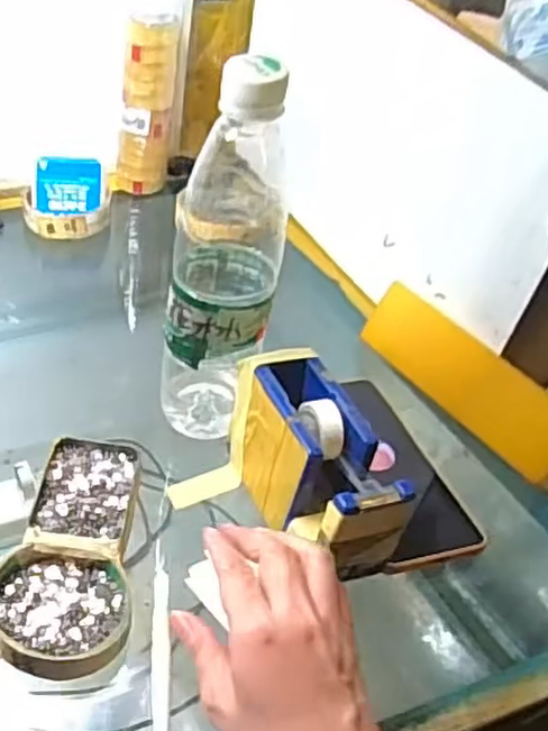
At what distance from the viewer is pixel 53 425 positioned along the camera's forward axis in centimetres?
79.3

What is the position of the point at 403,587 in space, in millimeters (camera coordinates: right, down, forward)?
(114, 204, 668)

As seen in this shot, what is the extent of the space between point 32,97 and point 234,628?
61.7 centimetres

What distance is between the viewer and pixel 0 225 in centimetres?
72.1

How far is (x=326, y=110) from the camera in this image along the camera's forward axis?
743mm

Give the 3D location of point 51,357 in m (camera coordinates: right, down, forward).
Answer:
(-0.262, -0.007, 0.849)

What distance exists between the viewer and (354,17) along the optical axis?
0.693 metres

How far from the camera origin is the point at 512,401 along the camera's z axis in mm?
583

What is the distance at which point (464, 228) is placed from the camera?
598mm

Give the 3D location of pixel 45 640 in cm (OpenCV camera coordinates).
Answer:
(-12.2, 14.8, 36.1)

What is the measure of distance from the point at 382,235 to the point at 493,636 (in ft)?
1.147

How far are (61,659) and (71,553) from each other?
0.069 meters

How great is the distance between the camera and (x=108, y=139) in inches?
30.74

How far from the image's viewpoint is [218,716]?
1.054 feet

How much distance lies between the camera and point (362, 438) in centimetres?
43.3

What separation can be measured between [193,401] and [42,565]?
0.573 ft
